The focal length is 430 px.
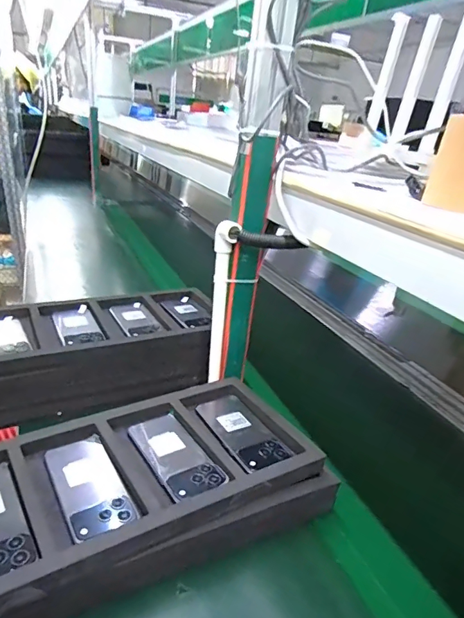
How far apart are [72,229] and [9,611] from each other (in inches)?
103.53

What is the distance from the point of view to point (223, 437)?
556mm

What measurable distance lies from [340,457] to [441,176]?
49.4 cm

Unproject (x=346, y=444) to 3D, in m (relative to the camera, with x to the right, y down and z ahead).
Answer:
(0.209, 0.252, 0.764)

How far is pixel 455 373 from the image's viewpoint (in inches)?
62.87

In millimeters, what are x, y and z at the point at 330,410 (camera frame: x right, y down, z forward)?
(185, 197, 799)

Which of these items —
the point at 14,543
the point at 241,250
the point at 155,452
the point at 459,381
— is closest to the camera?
the point at 14,543

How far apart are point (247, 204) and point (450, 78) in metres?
0.315

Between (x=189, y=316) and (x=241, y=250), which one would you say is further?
(x=189, y=316)

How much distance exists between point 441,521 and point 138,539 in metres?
0.493

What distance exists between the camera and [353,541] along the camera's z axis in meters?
0.507

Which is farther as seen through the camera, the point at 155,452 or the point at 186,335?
the point at 186,335

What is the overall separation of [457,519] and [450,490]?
1.73 inches

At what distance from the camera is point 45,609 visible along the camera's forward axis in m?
0.357

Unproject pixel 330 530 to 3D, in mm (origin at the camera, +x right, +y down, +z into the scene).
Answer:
(126, 285, 516)

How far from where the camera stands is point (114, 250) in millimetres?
1711

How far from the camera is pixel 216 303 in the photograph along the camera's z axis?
662 mm

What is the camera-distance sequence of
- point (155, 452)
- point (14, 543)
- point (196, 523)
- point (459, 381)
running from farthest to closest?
1. point (459, 381)
2. point (155, 452)
3. point (196, 523)
4. point (14, 543)

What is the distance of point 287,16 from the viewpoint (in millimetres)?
564

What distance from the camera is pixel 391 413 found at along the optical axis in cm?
76.1

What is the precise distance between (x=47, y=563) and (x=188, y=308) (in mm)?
548

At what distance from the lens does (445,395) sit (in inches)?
34.90

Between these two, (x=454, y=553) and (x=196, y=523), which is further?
(x=454, y=553)
